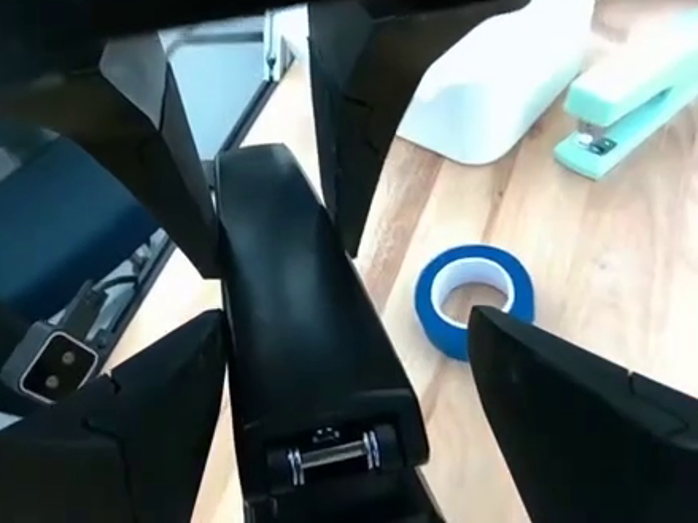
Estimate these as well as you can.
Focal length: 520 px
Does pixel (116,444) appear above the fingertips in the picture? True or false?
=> False
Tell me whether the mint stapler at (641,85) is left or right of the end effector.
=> Right
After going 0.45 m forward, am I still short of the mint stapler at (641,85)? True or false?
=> False
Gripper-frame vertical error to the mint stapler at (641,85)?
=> Up 0.038 m
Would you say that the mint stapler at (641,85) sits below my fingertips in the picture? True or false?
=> False
